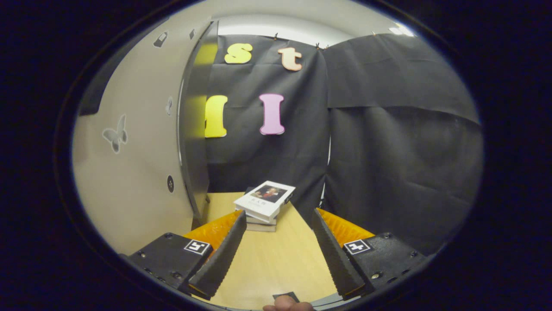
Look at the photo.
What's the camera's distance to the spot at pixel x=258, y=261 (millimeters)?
approximately 315 millimetres

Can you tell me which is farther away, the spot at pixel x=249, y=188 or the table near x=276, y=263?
the spot at pixel x=249, y=188

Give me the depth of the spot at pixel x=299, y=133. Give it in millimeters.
approximately 925 millimetres

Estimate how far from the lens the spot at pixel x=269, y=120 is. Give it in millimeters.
approximately 837 millimetres

